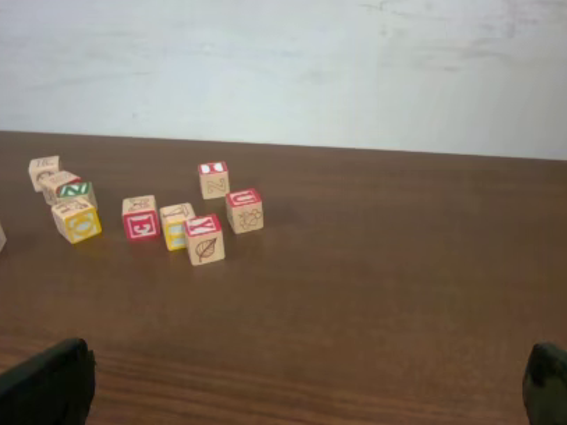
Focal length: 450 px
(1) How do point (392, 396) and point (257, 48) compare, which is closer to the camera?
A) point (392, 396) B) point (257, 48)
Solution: A)
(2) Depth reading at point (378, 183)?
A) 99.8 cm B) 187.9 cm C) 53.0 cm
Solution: C)
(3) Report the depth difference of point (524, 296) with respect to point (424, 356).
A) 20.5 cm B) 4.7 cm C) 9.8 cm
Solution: B)
